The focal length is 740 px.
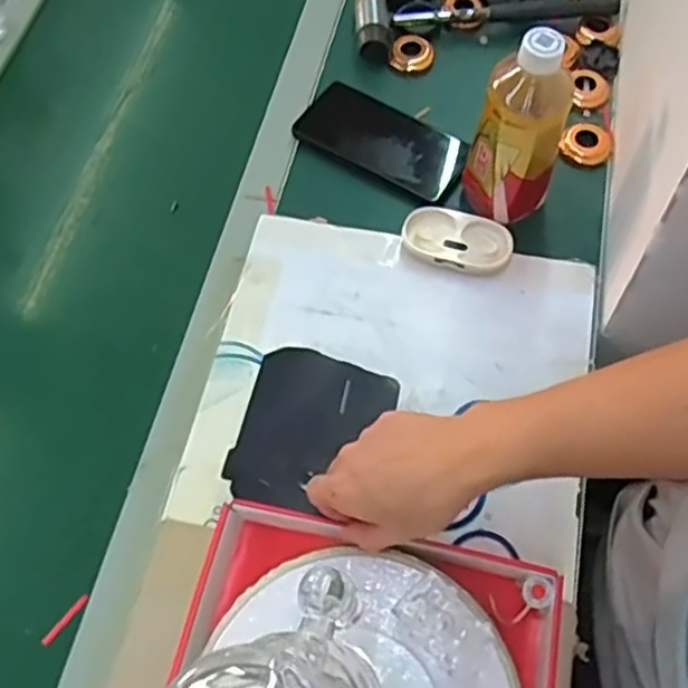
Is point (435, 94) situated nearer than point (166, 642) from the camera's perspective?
No

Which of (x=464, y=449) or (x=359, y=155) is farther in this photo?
(x=359, y=155)

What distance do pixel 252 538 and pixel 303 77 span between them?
1.471 ft

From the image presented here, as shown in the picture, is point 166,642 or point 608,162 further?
point 608,162

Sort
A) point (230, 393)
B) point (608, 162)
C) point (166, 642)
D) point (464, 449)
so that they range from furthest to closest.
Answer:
point (608, 162) → point (230, 393) → point (166, 642) → point (464, 449)

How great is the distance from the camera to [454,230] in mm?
647

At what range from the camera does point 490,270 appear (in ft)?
2.076

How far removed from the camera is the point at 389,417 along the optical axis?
491 millimetres

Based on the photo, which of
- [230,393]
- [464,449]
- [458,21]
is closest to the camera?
[464,449]

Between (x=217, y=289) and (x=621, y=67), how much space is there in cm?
45.0

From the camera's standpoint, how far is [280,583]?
0.507m

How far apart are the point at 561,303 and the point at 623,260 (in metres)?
0.072

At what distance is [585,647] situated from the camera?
1.734ft

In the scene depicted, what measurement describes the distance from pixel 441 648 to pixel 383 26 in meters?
0.587

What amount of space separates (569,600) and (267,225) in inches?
15.59

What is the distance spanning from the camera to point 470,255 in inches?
24.98

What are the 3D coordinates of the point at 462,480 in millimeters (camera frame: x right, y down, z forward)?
(68, 78, 425)

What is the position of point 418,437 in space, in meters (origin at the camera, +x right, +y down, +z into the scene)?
(0.046, 0.057, 0.455)

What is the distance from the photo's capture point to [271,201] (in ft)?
2.267

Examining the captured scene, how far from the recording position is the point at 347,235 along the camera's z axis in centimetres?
66.7

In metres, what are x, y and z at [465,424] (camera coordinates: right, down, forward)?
(0.072, 0.048, 0.439)

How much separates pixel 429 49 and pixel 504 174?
0.226 meters

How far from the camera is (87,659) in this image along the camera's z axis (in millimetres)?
515
